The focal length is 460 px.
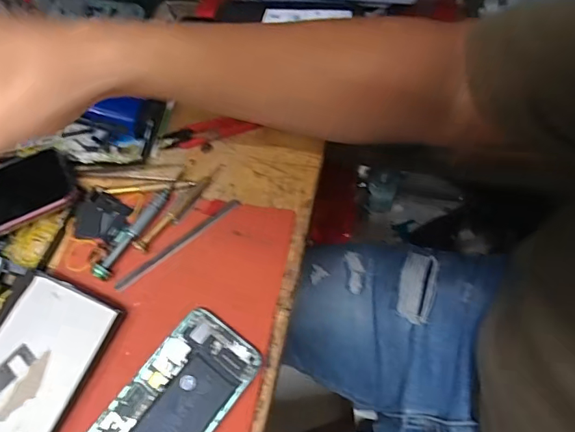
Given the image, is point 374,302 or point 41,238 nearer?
point 41,238

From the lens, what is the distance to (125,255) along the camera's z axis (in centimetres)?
40.9

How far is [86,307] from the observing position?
38.3cm

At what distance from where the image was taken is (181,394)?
353mm

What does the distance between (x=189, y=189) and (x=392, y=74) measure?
0.724ft

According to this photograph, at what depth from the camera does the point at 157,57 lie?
0.261 meters

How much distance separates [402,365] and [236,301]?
22.8 cm

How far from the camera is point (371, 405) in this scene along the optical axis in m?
0.540

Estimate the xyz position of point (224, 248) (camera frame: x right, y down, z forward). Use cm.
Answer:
(-5.6, 2.9, 40.9)

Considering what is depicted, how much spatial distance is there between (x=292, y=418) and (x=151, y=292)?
0.728m

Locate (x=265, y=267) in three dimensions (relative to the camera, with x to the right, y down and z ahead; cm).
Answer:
(-1.9, 4.5, 40.5)

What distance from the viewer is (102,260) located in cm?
40.8

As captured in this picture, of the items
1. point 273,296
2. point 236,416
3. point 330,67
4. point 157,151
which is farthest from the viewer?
point 157,151

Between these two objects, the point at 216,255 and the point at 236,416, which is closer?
the point at 236,416

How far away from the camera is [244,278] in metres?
0.399

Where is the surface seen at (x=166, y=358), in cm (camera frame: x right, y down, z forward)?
(-9.6, 11.3, 36.5)

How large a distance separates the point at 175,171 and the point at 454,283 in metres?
0.332

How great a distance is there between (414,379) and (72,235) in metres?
0.371

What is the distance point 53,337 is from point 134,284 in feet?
0.244

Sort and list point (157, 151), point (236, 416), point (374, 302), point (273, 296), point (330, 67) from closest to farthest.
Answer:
1. point (330, 67)
2. point (236, 416)
3. point (273, 296)
4. point (157, 151)
5. point (374, 302)

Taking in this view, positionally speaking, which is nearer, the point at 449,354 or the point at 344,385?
the point at 449,354

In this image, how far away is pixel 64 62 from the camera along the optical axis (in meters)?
0.245

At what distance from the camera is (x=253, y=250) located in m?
0.411
